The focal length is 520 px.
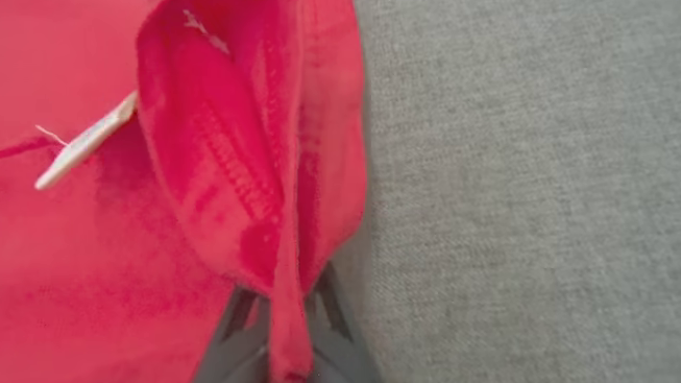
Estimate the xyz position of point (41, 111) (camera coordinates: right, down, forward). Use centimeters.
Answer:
(-10.6, -2.9, 17.8)

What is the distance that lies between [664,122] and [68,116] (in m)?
0.18

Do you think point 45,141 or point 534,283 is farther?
point 45,141

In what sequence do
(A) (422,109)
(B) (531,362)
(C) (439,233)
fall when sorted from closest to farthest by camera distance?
(B) (531,362) < (C) (439,233) < (A) (422,109)

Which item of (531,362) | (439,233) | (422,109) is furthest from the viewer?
(422,109)

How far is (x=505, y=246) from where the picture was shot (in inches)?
4.79

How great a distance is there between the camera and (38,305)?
0.448ft

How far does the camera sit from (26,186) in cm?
16.0

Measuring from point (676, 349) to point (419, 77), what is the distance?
95 mm

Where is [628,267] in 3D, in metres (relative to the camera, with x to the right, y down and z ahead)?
(0.063, 0.017, 0.114)

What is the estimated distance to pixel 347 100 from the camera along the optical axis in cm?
13.7

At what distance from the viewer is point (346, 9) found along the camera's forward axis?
16.8cm

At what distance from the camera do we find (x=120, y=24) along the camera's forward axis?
0.639 ft

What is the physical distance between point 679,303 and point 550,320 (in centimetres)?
2.6

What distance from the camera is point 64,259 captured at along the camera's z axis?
0.464ft

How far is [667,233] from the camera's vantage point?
0.383 feet

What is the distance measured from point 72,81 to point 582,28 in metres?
0.17

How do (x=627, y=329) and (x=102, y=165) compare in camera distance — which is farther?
(x=102, y=165)

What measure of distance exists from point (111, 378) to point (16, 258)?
0.171 feet

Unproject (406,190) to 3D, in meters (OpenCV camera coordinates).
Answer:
(0.017, 0.000, 0.135)

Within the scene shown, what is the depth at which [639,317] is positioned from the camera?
0.11 meters

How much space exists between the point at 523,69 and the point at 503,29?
0.02 metres

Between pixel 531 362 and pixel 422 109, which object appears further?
pixel 422 109
